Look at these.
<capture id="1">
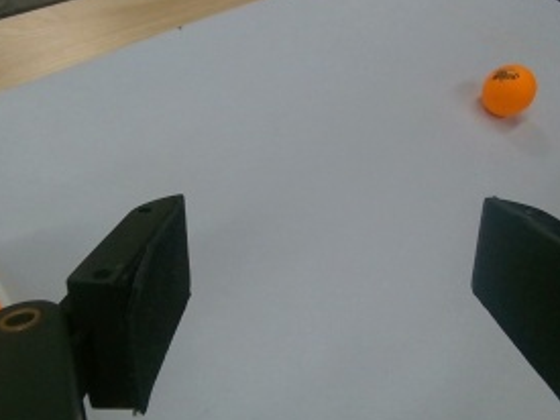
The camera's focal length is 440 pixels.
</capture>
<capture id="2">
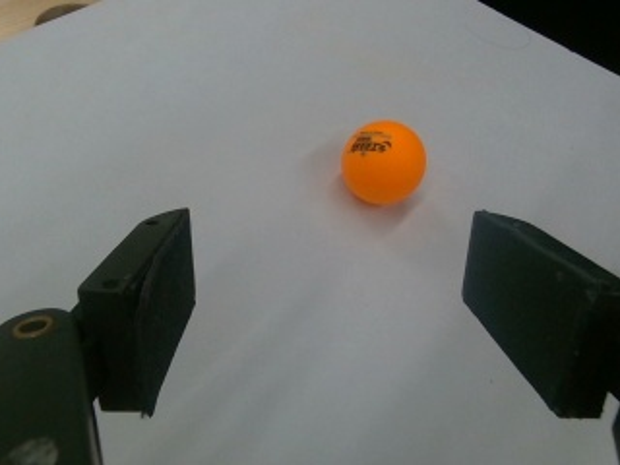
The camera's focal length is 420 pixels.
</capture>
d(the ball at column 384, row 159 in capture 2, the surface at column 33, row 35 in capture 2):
216 mm
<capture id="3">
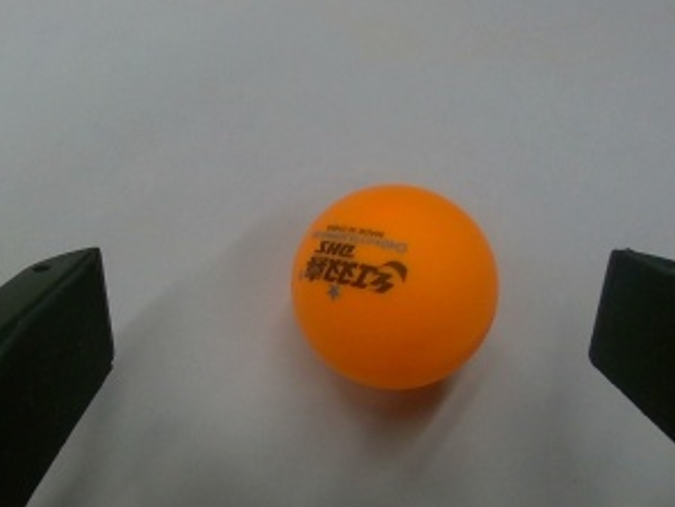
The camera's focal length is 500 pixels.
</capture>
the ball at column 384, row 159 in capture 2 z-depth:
190 mm
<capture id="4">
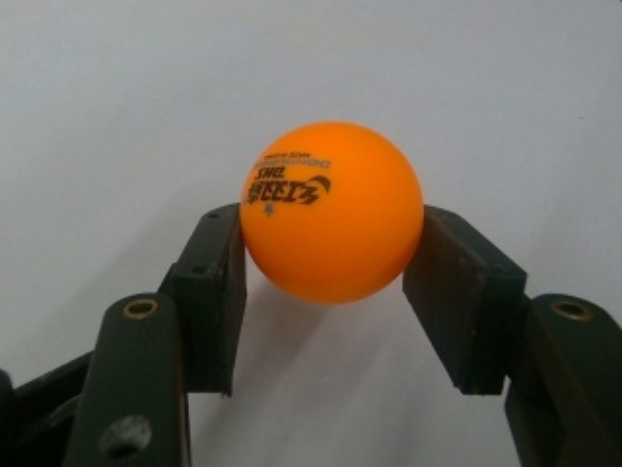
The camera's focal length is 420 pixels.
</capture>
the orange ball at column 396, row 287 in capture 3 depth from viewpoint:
82 mm
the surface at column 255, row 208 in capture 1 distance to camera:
282 mm
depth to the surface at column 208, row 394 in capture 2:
156 mm
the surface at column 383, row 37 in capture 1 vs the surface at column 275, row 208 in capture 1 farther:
The surface at column 383, row 37 in capture 1
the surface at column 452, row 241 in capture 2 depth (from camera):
216 mm
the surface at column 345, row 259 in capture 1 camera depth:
271 mm
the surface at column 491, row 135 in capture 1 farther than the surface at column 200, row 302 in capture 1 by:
111 mm
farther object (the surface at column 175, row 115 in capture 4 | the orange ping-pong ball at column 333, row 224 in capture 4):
The surface at column 175, row 115 in capture 4
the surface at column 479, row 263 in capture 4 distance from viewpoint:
74 mm
